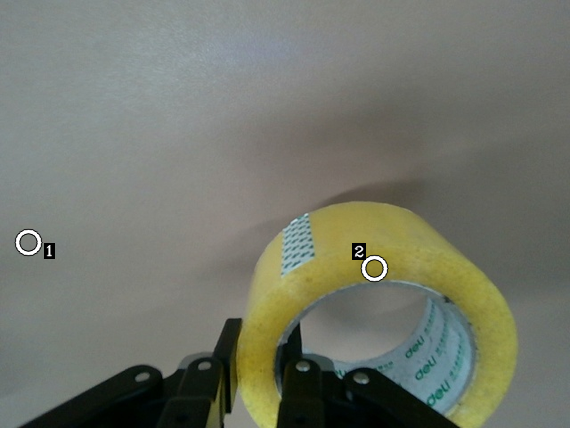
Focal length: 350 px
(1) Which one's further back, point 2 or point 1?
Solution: point 1
